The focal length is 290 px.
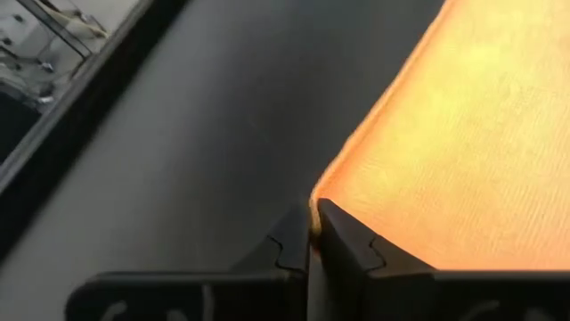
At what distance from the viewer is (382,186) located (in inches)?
5.13

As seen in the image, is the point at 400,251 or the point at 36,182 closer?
the point at 400,251

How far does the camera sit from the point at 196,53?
0.232 m

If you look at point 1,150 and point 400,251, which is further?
point 1,150

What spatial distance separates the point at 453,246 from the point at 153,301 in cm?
11.2

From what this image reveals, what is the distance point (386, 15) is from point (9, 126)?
224.6cm

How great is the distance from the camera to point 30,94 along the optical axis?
6.405 feet

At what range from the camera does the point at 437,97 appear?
0.466 feet

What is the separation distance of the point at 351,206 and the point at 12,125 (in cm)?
227.2

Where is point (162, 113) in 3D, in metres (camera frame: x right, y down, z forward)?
(-0.091, -0.036, 0.210)

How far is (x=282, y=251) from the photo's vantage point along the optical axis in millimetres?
66

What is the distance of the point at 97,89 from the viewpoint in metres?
0.235

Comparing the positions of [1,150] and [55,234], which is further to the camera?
[1,150]

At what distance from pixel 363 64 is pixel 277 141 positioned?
0.226 ft

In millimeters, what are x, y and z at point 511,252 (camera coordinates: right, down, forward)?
(82, 33, 105)

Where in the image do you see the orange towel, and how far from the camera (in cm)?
(445, 169), 12.5 cm

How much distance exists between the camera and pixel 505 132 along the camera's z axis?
12.4 cm

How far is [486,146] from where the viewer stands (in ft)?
0.407
